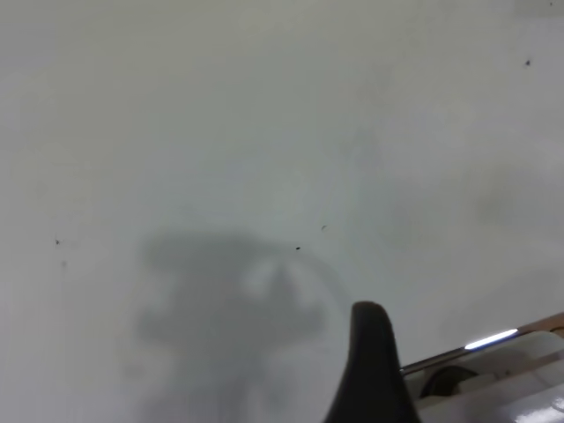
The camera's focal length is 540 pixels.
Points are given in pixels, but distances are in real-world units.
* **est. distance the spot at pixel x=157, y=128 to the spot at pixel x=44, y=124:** 97 mm.
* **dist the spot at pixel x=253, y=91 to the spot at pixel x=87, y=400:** 315 mm.
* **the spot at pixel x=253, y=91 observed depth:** 503 mm.
